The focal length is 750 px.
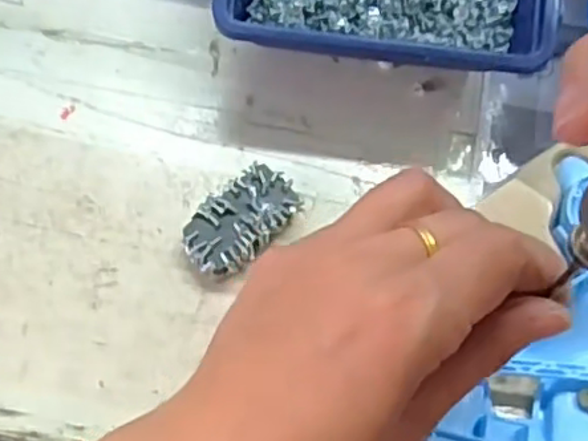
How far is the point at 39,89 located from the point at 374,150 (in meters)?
0.17

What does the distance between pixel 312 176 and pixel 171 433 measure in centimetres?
15.9

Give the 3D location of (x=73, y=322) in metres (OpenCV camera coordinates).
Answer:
(-0.097, 0.045, 0.321)

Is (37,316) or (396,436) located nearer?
(396,436)

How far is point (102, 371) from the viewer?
0.31 metres

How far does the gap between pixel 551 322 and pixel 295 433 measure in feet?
0.28

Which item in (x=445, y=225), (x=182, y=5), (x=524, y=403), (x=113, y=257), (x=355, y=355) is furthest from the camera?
(x=182, y=5)

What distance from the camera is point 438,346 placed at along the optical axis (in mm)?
201

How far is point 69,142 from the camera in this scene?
13.73 inches

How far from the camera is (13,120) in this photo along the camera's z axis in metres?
0.35

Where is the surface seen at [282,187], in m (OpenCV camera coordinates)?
(-0.006, -0.015, 0.333)

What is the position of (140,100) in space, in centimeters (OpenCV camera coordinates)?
(-7.5, -5.9, 35.9)

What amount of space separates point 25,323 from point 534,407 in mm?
214

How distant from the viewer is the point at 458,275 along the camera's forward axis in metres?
0.21

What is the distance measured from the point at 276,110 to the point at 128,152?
74 mm

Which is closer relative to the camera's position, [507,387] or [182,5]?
[507,387]

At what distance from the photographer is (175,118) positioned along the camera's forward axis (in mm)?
357

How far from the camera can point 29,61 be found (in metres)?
0.36

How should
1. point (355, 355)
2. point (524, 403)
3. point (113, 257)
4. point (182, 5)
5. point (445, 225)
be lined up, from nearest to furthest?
point (355, 355), point (445, 225), point (524, 403), point (113, 257), point (182, 5)

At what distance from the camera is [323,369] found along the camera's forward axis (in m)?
0.20

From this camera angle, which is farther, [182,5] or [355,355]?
[182,5]

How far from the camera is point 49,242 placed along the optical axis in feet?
1.09

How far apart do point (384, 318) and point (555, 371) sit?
121mm
